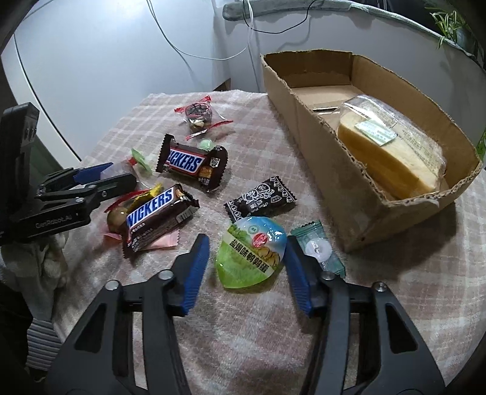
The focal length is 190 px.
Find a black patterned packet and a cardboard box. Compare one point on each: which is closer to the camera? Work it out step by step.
Black patterned packet: at (270, 195), depth ≈ 13.9 cm
Cardboard box: at (301, 81), depth ≈ 24.4 cm
Depths: 13.9 < 24.4
Closer: black patterned packet
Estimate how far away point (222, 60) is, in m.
0.584
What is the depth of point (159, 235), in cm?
13.6
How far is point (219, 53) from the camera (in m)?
0.551
